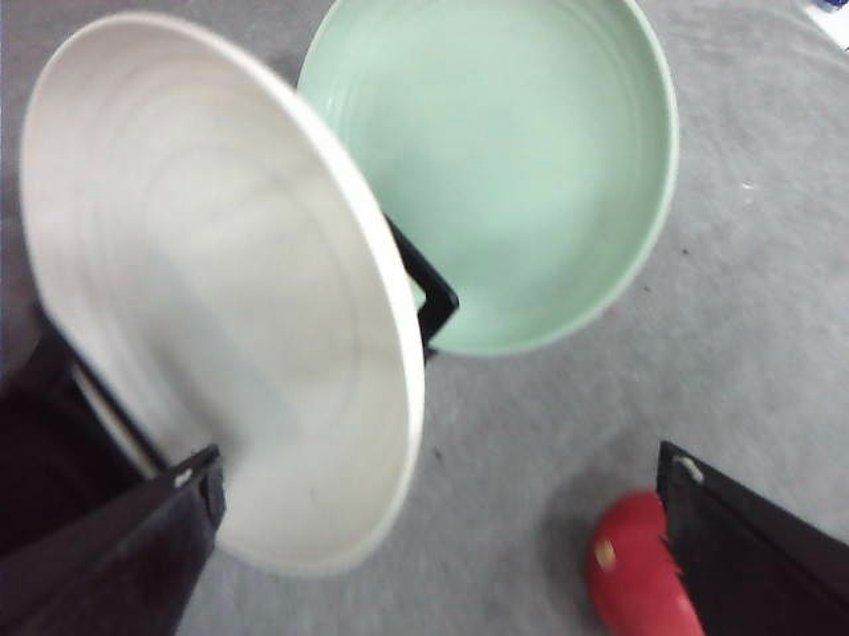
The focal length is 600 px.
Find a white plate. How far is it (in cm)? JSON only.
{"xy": [214, 252], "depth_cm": 24.3}
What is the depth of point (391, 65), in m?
0.33
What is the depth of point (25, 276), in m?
0.32
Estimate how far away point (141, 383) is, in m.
0.28
